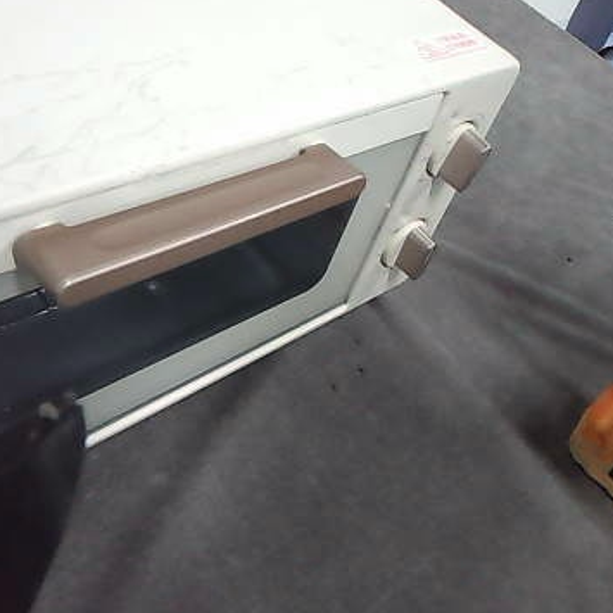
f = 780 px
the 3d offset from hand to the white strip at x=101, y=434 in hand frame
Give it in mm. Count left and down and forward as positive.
[128, 157, 218]
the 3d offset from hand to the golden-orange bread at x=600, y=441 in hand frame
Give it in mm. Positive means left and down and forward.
[-145, 221, 302]
